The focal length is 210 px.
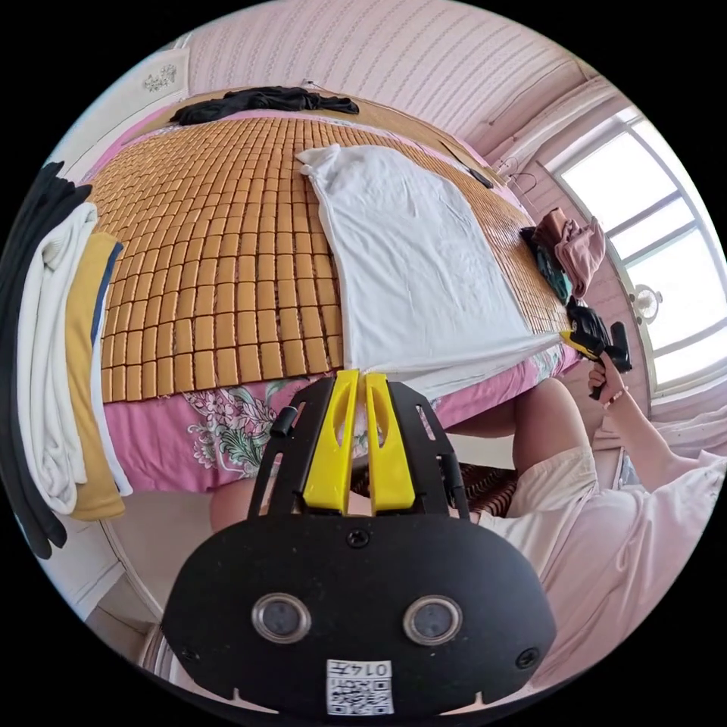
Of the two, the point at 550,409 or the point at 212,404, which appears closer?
the point at 212,404

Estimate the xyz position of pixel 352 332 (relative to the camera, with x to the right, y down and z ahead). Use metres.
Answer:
(-0.015, -0.044, 0.236)

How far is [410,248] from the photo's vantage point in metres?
0.317

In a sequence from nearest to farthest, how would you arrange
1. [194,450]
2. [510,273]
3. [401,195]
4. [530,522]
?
1. [194,450]
2. [530,522]
3. [401,195]
4. [510,273]

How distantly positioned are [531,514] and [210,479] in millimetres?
445

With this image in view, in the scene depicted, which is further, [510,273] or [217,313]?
[510,273]

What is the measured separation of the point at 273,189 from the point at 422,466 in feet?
1.348

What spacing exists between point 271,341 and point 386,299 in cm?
15.5

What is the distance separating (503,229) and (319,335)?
796 mm

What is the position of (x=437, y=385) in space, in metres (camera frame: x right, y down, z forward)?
(0.095, 0.019, 0.276)

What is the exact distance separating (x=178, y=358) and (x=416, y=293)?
1.020 feet

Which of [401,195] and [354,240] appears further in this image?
[401,195]

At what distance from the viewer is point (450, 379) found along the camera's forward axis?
0.288 metres

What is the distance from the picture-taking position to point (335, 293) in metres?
0.245

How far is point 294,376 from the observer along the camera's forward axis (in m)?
0.211

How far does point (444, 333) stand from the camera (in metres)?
0.299

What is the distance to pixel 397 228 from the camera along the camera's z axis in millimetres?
322

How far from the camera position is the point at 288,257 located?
23.2 cm

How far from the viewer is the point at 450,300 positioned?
1.063ft

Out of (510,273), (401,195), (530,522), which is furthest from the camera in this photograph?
(510,273)

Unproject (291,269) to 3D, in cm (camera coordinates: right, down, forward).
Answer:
(-8.9, -12.2, 23.1)

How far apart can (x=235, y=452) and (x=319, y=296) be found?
19.1 cm

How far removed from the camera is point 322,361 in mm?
219
